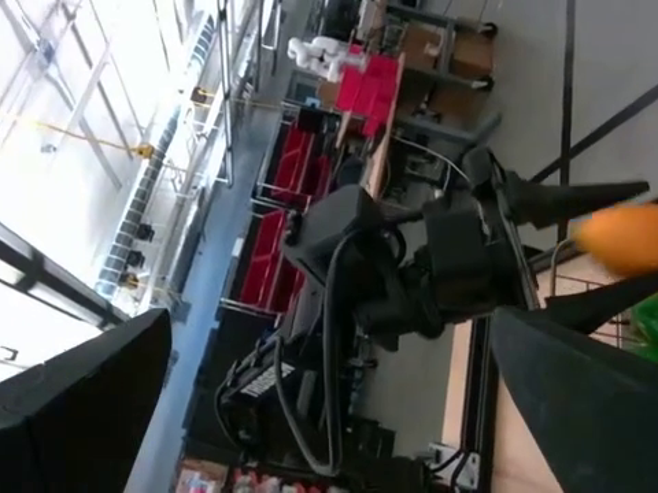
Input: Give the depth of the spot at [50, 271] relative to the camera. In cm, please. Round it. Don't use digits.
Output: Two hundred four centimetres.
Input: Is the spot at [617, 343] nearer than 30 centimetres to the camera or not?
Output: No.
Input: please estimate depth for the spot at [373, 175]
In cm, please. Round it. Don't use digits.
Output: Two hundred ninety-seven centimetres.
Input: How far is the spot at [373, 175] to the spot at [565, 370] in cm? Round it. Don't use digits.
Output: Two hundred ninety-three centimetres.
